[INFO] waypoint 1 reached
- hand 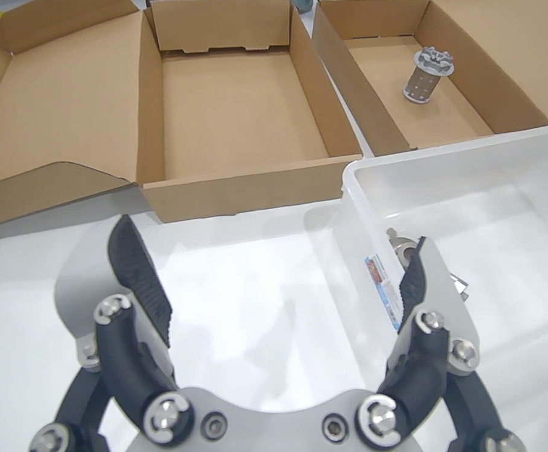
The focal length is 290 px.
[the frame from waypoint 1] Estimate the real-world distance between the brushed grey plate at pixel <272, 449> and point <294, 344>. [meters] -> 0.220 m.
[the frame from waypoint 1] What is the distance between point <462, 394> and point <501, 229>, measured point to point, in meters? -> 0.342 m.
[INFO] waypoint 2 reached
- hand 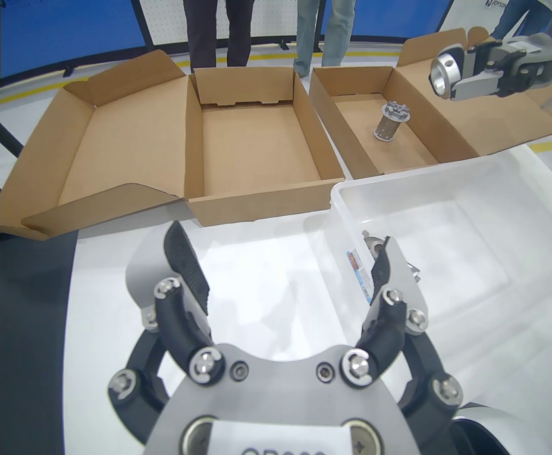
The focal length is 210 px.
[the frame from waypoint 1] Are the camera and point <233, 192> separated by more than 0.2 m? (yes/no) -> Yes.
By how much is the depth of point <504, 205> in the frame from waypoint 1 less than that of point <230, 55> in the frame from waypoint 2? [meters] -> 0.778 m.
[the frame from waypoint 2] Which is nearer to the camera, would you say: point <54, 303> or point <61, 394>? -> Point <61, 394>.
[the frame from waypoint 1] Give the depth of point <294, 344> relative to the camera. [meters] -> 0.266 m.
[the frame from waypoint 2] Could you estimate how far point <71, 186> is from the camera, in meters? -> 0.308 m.
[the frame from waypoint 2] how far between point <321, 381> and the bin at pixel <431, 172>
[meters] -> 0.314 m.
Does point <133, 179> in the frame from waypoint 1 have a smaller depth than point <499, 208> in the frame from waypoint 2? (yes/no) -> Yes.
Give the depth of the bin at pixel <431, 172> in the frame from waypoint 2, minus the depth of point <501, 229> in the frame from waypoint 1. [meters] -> -0.071 m.
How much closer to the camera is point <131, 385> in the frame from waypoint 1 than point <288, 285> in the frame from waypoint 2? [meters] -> 0.212 m.
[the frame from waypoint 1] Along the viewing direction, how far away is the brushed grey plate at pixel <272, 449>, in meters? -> 0.056 m.
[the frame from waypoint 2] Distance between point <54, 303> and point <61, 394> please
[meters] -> 0.114 m.
